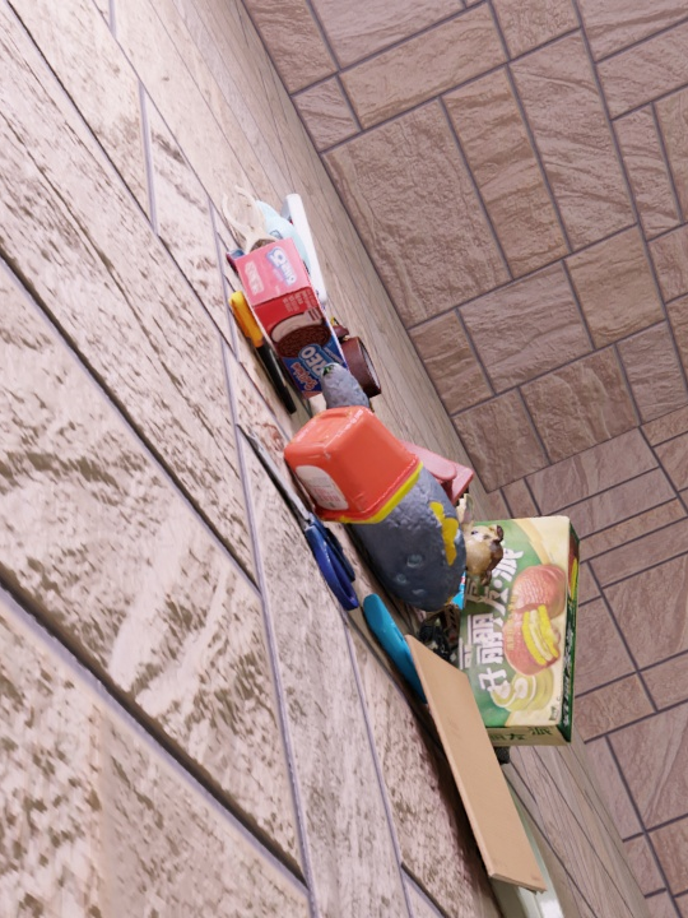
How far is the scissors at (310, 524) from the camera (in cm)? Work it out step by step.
Edges: (249, 432), (351, 612)
Real size across the line of sight ≈ 16.0 cm
Apparent size = √((351 − 249)² + (612 − 432)²) = 207 px
Focal length ≈ 1170 px
Depth = focal length × real size / apparent size = 1170 × 16.0 / 207 = 90.4 cm
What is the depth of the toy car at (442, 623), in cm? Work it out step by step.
Edges: (453, 598), (453, 648)
Real size across the line of sight ≈ 5.5 cm
Apparent size = 648 − 598 = 50 px
Depth = focal length × real size / apparent size = 1170 × 5.5 / 50 = 128.7 cm
